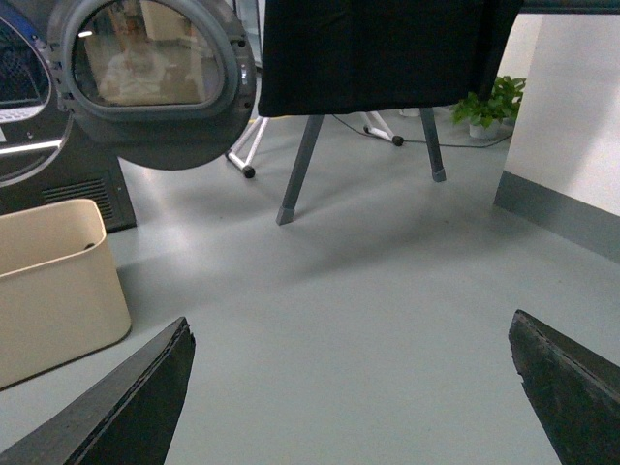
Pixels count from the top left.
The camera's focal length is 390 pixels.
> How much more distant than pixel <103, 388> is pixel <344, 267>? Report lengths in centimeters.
approx. 94.3 cm
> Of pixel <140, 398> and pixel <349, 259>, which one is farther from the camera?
pixel <349, 259>
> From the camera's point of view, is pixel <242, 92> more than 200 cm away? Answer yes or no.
no
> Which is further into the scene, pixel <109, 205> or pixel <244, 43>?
pixel <109, 205>
